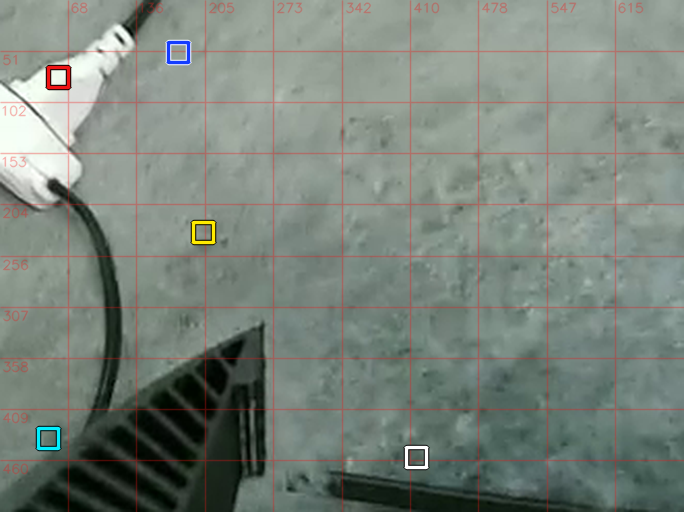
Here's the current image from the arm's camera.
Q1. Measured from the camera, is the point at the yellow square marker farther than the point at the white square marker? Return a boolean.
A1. true

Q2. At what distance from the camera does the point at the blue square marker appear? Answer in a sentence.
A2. I'd say 28.2cm.

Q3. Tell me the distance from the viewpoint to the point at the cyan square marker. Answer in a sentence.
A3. It's 23.5cm away.

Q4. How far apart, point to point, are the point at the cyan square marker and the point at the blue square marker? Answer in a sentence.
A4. I get 12.1cm.

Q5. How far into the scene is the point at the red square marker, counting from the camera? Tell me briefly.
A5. Looks like 26.8cm.

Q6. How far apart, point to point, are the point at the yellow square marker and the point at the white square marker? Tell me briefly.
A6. About 8.6cm.

